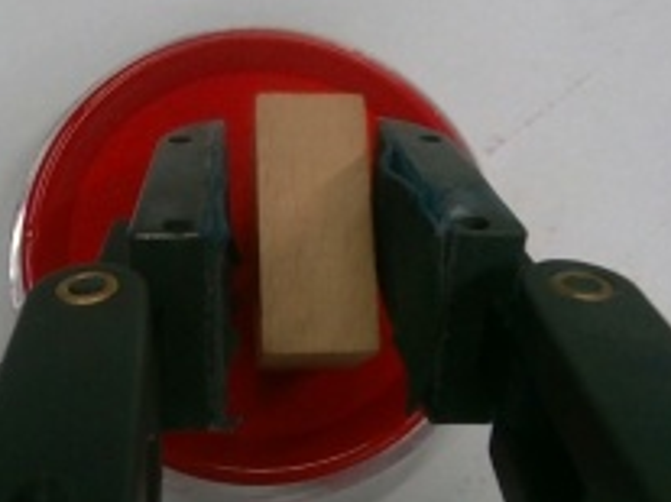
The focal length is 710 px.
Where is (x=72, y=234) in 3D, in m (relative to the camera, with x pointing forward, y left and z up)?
(0.110, 0.043, 0.003)

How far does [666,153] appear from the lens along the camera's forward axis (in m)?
0.145

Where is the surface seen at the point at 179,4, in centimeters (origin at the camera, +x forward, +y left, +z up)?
(13.8, 3.1, 5.0)

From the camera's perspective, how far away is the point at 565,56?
0.484 ft

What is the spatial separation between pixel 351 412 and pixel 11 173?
75 millimetres

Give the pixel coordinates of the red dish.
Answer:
(225, 435)

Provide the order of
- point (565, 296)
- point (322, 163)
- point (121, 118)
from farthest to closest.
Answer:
point (121, 118) > point (322, 163) > point (565, 296)

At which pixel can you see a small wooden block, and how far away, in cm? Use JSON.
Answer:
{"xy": [316, 228], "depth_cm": 8.9}

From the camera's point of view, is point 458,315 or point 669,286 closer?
point 458,315

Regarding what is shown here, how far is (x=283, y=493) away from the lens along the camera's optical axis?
11.7 cm

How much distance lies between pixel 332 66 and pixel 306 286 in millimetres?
52

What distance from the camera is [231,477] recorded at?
0.103 meters

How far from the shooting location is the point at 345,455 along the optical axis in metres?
0.106

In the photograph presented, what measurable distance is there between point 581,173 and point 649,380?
0.088 metres

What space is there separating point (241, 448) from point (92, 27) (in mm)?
86

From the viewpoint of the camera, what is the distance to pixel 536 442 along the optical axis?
0.068m

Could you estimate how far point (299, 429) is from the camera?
0.108m

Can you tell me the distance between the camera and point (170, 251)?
71 millimetres

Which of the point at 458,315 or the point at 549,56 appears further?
the point at 549,56
